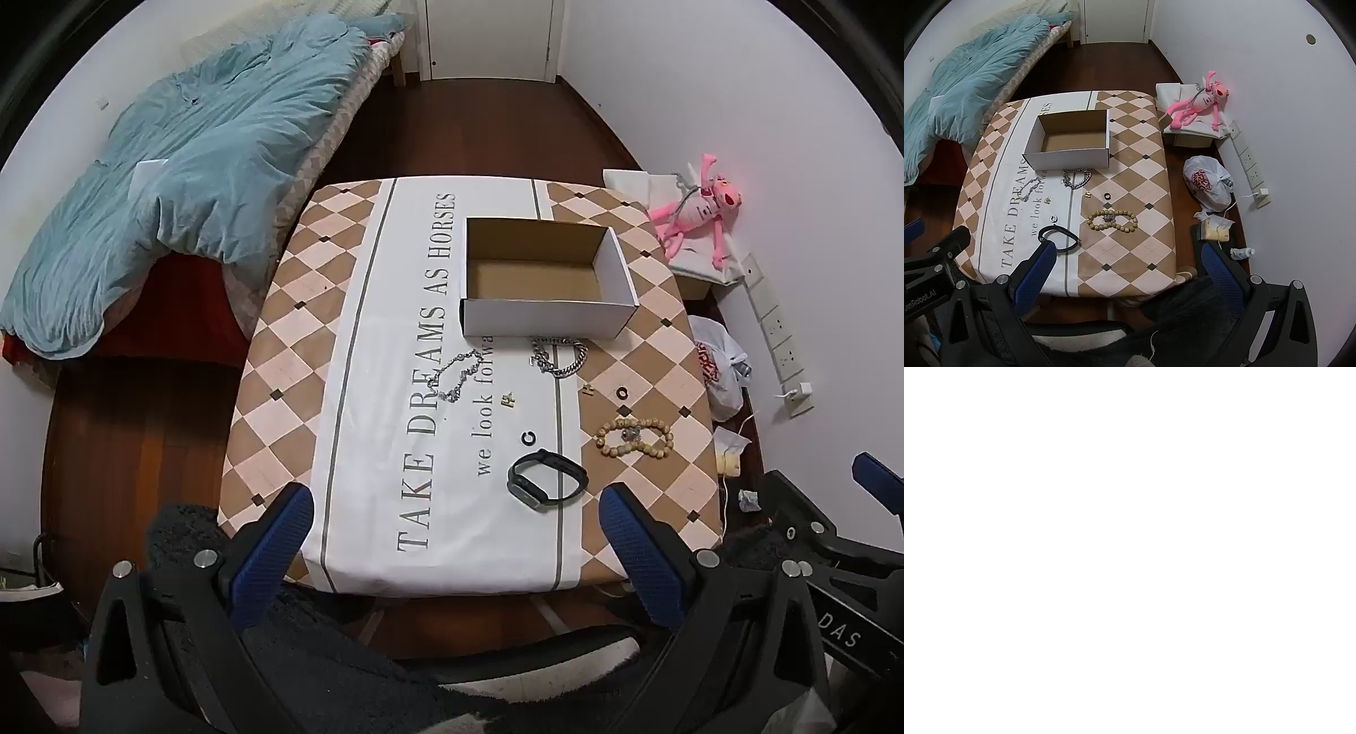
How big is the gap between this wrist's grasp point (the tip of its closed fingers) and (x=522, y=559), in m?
0.216

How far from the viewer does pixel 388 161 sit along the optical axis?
4.101 ft

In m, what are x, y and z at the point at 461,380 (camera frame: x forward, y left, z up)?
(0.362, -0.007, 0.004)

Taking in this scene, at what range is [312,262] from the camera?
435mm

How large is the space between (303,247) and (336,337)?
18.2cm

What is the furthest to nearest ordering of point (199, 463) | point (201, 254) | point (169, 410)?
point (169, 410)
point (199, 463)
point (201, 254)

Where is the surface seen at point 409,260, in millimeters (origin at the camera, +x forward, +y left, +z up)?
(428, 56, 158)

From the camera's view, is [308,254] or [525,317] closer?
[525,317]

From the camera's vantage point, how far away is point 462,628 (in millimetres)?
617

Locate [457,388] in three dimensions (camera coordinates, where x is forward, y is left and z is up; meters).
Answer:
(0.358, -0.004, -0.005)

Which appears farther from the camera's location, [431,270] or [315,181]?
[315,181]

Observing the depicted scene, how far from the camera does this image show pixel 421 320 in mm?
392

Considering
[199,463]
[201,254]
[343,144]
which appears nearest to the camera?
[201,254]

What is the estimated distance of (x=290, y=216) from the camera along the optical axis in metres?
0.537

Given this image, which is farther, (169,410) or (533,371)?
(169,410)

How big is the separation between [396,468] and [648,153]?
1.502m

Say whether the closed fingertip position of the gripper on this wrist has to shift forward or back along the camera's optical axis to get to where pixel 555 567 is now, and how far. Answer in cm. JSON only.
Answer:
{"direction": "forward", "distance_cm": 15.5}

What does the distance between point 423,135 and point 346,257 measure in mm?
1370

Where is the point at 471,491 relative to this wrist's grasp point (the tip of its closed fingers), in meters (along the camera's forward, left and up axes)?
(0.188, -0.016, -0.067)

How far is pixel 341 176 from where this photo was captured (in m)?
1.221

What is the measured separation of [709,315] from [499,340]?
0.890m

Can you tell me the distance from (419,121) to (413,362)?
168.9 cm

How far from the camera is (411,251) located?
436mm

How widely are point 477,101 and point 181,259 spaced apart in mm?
1894

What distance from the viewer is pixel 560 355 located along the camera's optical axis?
37.1 cm

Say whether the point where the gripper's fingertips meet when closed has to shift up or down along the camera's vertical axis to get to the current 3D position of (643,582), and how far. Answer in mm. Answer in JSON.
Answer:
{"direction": "down", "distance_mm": 21}

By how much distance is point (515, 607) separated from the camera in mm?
635
